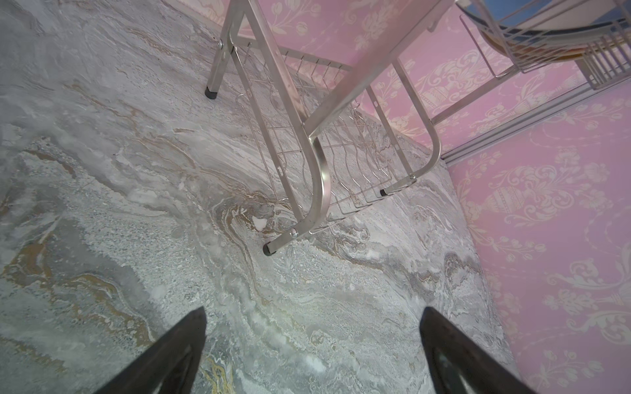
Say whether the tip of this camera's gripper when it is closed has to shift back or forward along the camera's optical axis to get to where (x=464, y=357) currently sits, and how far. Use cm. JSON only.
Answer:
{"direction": "back", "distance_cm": 2.5}

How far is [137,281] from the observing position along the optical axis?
0.205 meters

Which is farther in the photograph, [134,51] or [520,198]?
[520,198]

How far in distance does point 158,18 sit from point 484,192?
958mm

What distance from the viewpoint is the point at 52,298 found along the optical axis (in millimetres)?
172

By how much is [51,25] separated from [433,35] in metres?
0.594

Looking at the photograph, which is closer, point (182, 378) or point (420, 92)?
point (182, 378)

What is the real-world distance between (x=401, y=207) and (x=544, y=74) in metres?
0.494

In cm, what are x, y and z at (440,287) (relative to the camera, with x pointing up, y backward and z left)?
(-20.0, -50.4, -28.9)

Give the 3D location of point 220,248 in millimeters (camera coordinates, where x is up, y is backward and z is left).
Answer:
(-60, -259, 108)

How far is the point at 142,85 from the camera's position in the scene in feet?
0.897

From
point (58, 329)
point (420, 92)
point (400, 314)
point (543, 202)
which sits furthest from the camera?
point (543, 202)

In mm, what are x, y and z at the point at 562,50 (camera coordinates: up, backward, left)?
(134, -221, -250)

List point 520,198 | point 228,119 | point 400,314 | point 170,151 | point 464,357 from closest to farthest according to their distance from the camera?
1. point 464,357
2. point 170,151
3. point 228,119
4. point 400,314
5. point 520,198

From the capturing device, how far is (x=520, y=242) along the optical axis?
66.7 centimetres

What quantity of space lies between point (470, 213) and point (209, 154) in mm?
862

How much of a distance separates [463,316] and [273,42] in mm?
644

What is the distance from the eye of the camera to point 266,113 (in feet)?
1.250

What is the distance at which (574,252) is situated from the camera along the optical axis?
1.901 ft

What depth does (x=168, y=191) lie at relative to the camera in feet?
0.814

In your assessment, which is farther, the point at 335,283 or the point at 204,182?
the point at 335,283

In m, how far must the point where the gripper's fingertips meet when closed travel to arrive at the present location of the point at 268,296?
0.197

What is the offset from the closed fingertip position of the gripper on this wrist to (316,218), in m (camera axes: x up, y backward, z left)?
(0.030, -0.106, -0.004)

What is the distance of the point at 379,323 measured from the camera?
0.360 m

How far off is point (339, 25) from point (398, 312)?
51.6 cm

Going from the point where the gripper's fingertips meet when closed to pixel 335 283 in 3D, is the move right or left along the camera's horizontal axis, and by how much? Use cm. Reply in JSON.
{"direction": "right", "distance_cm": 3.5}

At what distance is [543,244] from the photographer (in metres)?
0.628
